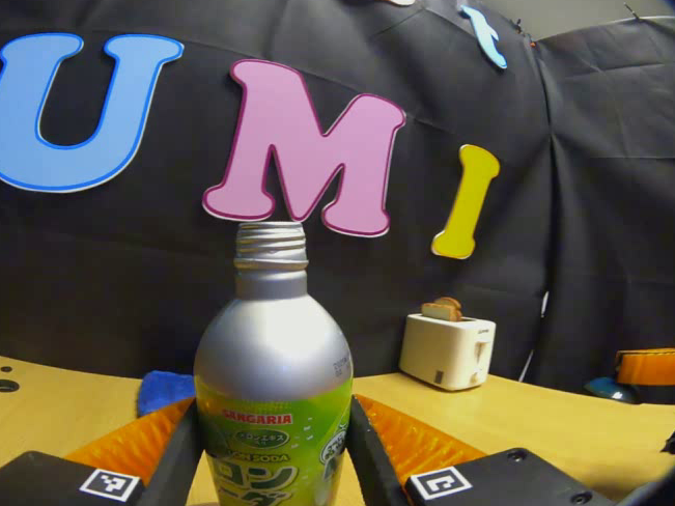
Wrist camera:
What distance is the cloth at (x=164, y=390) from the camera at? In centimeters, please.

About 39.4 centimeters

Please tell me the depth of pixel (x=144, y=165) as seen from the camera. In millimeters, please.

About 417 millimeters

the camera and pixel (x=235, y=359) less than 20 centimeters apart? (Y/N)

Y

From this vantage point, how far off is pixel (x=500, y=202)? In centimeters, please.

About 88.6 centimeters

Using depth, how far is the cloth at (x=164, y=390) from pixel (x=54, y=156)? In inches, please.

About 16.6 inches

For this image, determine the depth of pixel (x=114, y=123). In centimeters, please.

About 37.4 centimeters

